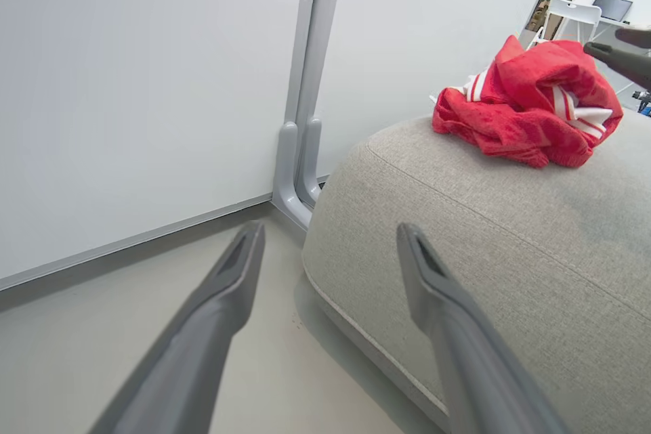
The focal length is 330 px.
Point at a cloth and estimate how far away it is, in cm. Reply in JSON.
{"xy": [535, 109], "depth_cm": 33.1}
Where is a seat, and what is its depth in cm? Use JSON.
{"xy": [578, 13], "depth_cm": 247.7}
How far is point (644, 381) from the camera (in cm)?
24.9
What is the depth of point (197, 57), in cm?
47.2
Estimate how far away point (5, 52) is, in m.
0.330
